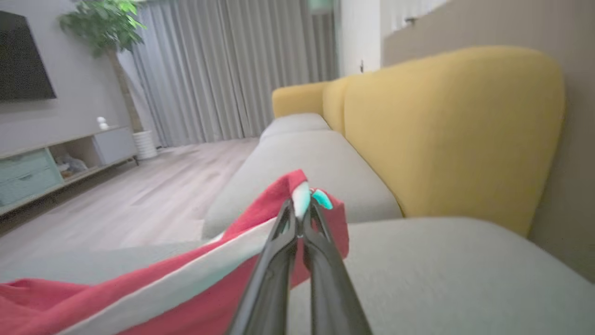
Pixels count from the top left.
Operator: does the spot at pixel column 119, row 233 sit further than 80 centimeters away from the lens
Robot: yep
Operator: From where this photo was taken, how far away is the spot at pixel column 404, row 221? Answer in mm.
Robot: Estimated at 465 millimeters.
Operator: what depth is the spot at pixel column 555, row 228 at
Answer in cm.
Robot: 51.7 centimeters or so.
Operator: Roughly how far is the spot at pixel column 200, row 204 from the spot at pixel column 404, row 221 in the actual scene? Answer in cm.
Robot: Approximately 134.2 centimeters.
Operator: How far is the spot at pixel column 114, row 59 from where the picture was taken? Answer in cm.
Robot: I'd estimate 258.0 centimeters.
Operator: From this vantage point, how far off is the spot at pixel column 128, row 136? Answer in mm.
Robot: Somewhere near 2544 millimeters.
